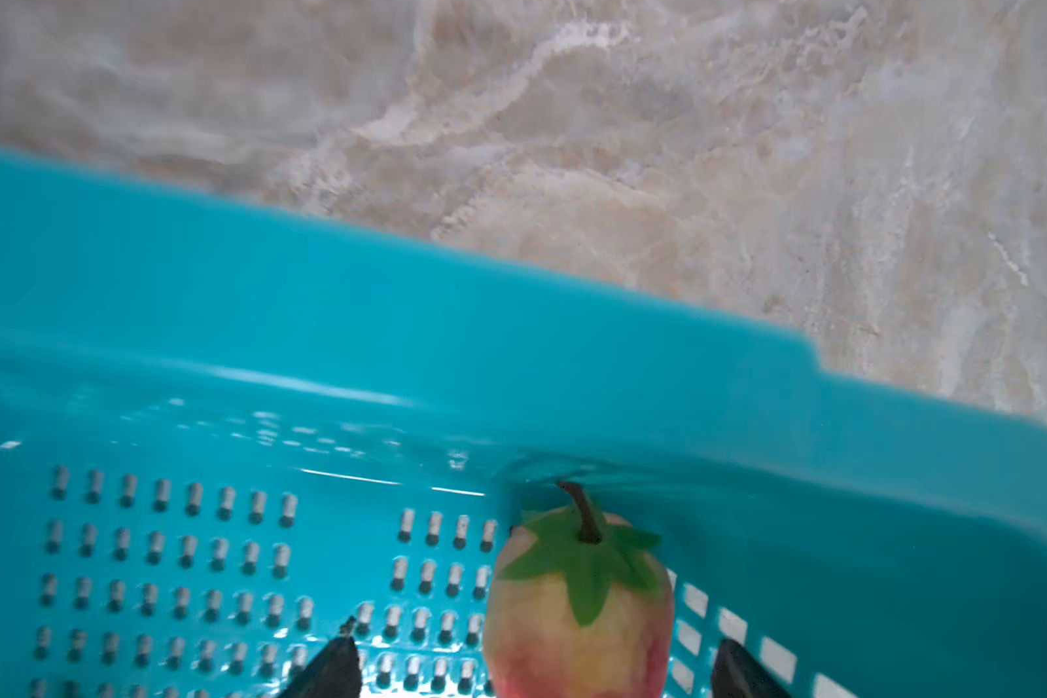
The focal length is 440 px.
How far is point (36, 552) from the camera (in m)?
0.128
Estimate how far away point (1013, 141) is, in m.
0.170
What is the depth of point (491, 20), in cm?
13.6
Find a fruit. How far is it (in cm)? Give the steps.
Position in the image: (578, 644)
Edge pixels: (484, 619), (671, 643)
Size in pixels = √((671 − 484)² + (643 − 619)²) = 189 px
Real size ≈ 4.6 cm
Distance from the camera = focal length × real size ÷ size in pixels = 440 × 4.6 ÷ 189 = 10.7 cm
